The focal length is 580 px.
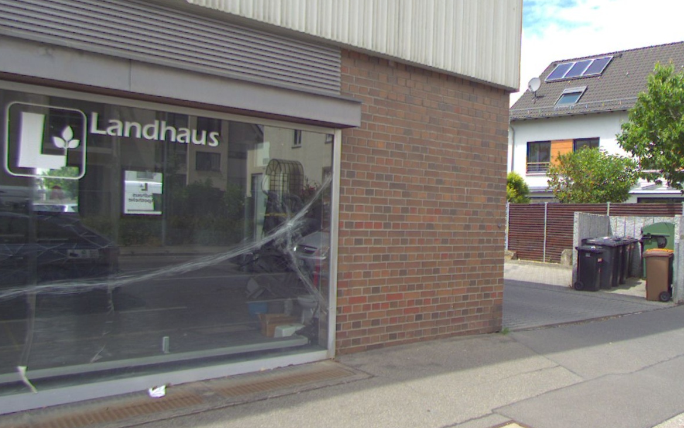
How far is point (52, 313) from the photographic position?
7.53 meters

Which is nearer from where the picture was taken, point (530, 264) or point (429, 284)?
point (429, 284)

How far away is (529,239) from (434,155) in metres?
13.1

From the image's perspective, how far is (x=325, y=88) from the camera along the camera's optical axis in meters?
5.72

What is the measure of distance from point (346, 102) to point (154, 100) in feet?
5.49

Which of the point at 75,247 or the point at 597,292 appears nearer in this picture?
the point at 597,292

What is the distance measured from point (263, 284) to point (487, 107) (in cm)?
478

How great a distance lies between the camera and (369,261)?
6.08 meters

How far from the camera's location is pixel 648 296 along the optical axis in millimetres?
10610

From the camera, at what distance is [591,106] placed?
2761 cm

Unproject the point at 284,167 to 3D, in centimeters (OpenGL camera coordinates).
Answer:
(-105, 84, -1097)

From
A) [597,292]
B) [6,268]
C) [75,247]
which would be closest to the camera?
[597,292]

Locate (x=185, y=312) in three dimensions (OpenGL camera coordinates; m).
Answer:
(-2.03, -1.24, -7.75)

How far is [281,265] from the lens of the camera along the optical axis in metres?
10.5

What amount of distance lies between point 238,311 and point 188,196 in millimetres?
8607

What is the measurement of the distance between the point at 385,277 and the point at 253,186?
7.51 meters

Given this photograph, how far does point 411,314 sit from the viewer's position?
642 cm

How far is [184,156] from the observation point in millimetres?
15985

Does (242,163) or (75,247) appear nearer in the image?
(242,163)

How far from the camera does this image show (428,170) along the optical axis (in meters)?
6.53

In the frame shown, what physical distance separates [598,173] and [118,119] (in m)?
20.6

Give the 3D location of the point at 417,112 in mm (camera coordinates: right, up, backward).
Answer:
(841, 1075, -6406)

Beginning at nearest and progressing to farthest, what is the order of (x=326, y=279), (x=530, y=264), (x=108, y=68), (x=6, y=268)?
1. (x=108, y=68)
2. (x=326, y=279)
3. (x=6, y=268)
4. (x=530, y=264)
